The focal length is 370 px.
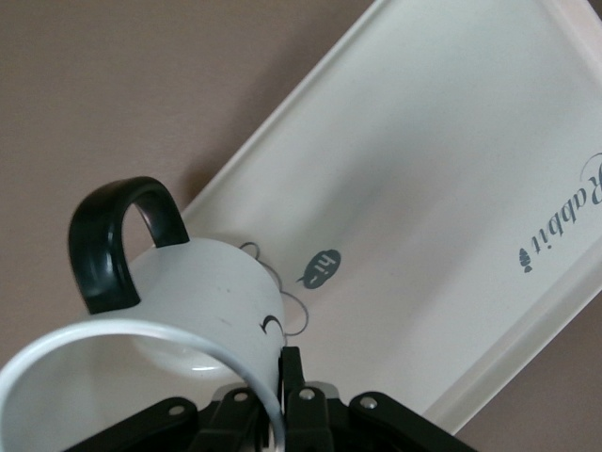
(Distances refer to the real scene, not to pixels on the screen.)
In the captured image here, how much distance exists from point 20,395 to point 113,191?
0.227 ft

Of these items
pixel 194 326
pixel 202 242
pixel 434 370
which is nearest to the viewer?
pixel 194 326

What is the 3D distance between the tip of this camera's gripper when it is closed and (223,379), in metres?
0.057

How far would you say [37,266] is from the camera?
189 mm

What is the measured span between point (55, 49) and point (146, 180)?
10.6 centimetres

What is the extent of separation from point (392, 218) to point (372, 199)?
1.7 centimetres

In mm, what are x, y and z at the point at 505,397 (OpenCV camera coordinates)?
(133, 111, 239)

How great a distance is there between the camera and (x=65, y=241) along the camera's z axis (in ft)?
0.621

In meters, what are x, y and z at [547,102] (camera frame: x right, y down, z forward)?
(0.141, -0.074, 0.209)

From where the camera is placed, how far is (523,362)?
23.5 cm

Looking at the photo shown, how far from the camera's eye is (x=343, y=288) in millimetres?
212

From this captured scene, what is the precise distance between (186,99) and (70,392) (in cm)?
13.8

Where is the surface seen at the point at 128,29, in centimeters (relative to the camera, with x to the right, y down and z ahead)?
(-8.6, -9.8, 17.7)

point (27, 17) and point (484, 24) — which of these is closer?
point (27, 17)

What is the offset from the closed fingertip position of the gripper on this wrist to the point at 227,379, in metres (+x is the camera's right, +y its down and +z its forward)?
(-0.033, 0.022, 0.040)

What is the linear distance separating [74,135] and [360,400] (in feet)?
0.591

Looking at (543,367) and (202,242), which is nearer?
(202,242)

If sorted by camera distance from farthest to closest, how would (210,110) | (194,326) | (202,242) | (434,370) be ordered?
(434,370) > (210,110) > (202,242) > (194,326)

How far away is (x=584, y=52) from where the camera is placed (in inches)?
8.12

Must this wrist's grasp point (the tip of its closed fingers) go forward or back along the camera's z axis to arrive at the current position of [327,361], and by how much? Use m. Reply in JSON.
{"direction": "forward", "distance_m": 0.054}

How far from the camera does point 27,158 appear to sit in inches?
7.11

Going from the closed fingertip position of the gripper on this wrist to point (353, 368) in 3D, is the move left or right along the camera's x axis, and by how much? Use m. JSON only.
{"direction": "right", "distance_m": 0.040}

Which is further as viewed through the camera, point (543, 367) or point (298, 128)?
point (543, 367)

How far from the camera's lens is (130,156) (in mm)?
186

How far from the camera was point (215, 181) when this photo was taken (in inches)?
7.60

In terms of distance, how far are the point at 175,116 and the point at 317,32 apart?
85 mm

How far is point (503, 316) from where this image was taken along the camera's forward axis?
22.8 cm
